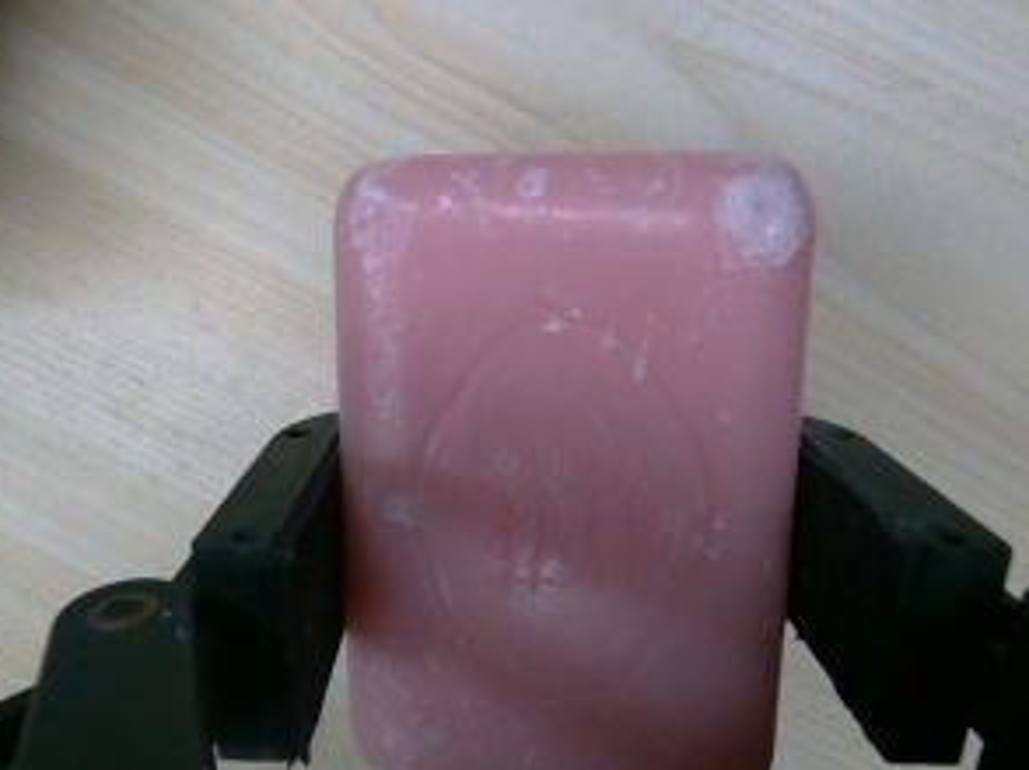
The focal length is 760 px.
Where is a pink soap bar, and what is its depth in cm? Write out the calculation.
Pixel: (572, 288)
Opposite edges: (344, 481), (792, 481)
Size in the image = 792 - 344 = 448 px
True size ≈ 4.7 cm
Depth = focal length · true size / size in the image = 760 · 4.7 / 448 = 8.0 cm
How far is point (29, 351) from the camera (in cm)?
16.5
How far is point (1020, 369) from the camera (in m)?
0.144
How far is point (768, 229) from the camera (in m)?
0.072
